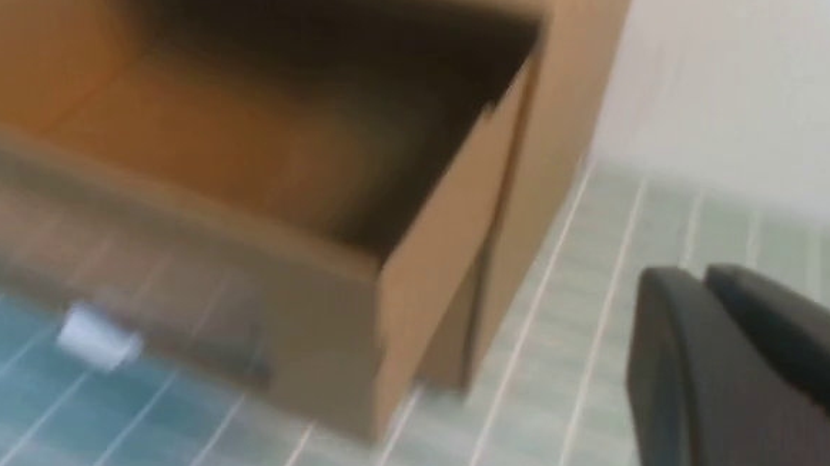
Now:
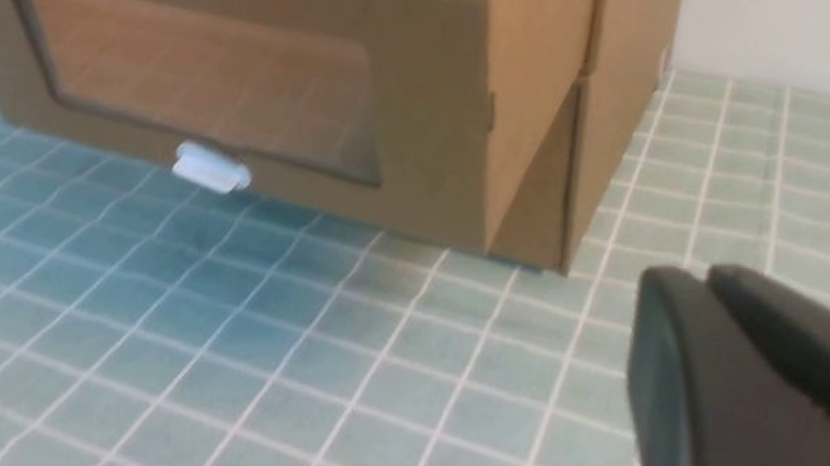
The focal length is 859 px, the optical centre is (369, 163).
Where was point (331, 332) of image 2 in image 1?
[223, 461]
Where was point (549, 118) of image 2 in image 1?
[450, 297]
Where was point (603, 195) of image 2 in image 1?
[509, 309]
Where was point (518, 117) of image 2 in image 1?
[412, 332]
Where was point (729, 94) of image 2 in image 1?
[641, 197]
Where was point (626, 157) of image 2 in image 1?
[536, 262]
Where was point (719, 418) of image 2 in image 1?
on the gripper
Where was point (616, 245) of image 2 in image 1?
[515, 369]
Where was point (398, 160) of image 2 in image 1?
[287, 376]
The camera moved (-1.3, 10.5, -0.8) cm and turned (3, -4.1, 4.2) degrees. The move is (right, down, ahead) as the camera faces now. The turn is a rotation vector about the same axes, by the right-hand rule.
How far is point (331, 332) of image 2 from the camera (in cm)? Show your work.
Match in image 1: (223, 461)
Lens distortion: small
With the camera's turn undone = (223, 461) rotated by (-3, 4.1, -4.2) degrees = (307, 517)
Disparity in y = 517 - 332 = 185 px
Pixels from centre = 517 - 163 = 354 px
Depth = (focal length * move down - pixels from centre * move ahead) / disparity = (859 * 10.5 - 354 * (-0.8)) / 185 = (9019.5 - (-283.2)) / 185 = 9302.7 / 185 = 50.3 cm
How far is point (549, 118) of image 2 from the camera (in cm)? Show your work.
Match in image 1: (450, 297)
Lens distortion: small
With the camera's turn undone = (450, 297) rotated by (-3, 4.1, -4.2) degrees = (525, 336)
Disparity in y = 336 - 118 = 218 px
Pixels from centre = 336 - 163 = 173 px
Depth = (focal length * move down - pixels from centre * move ahead) / disparity = (859 * 10.5 - 173 * (-0.8)) / 218 = (9019.5 - (-138.4)) / 218 = 9157.9 / 218 = 42.0 cm
